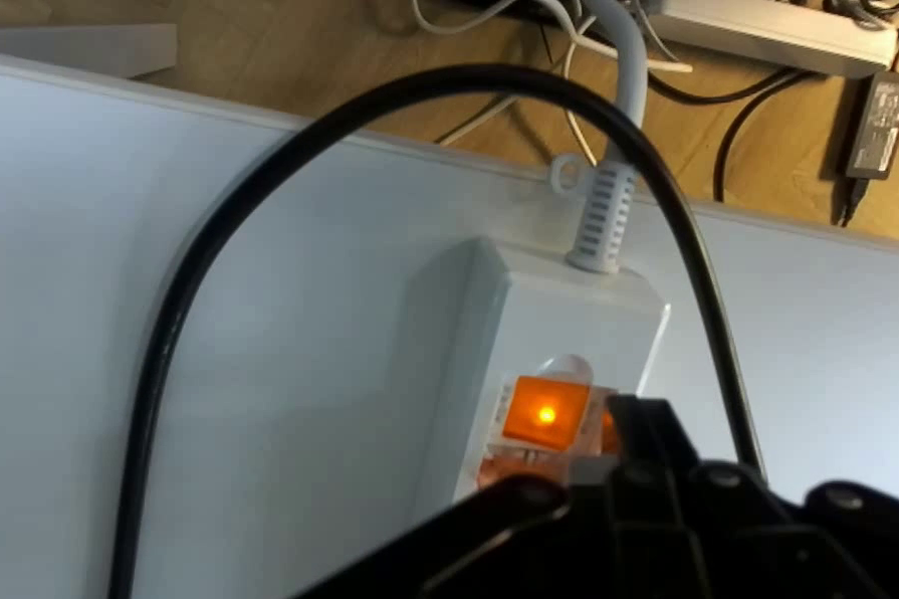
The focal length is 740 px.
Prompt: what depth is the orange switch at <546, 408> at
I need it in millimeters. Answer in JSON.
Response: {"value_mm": 198}

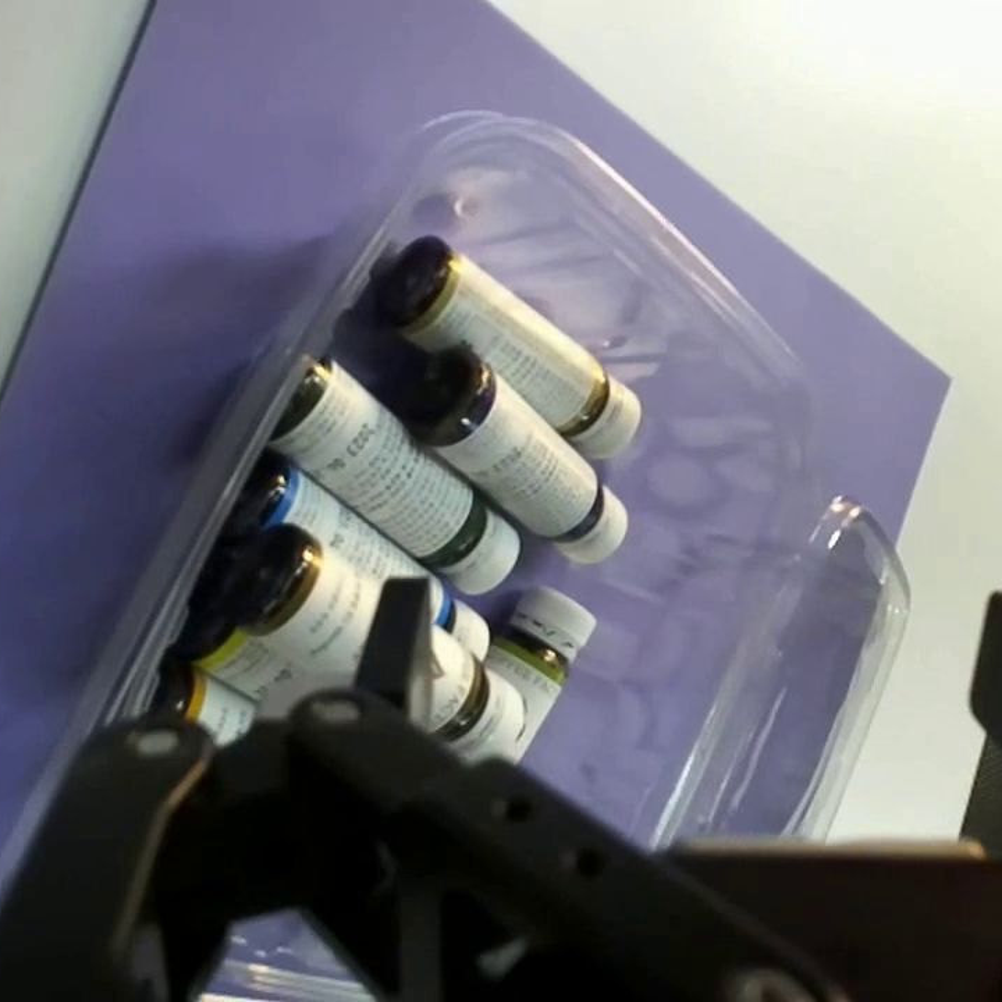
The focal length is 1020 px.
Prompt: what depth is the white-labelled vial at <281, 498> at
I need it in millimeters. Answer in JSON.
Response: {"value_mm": 219}

